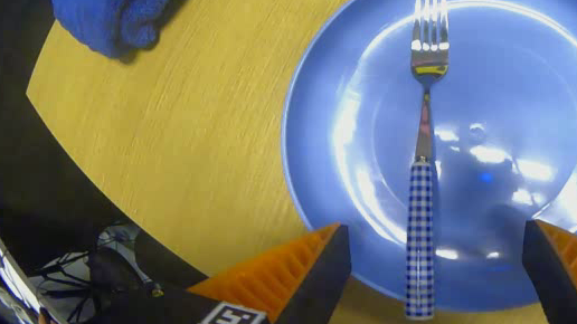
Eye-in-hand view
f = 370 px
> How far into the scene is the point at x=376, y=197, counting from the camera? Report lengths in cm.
I'd say 18.7 centimeters.
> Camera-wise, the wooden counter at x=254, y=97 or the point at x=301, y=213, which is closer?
Going with the point at x=301, y=213.
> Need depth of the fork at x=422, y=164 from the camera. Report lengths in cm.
About 17.0 centimeters.
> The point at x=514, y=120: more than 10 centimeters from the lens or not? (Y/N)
Y
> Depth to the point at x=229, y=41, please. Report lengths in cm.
Close to 25.1 centimeters.
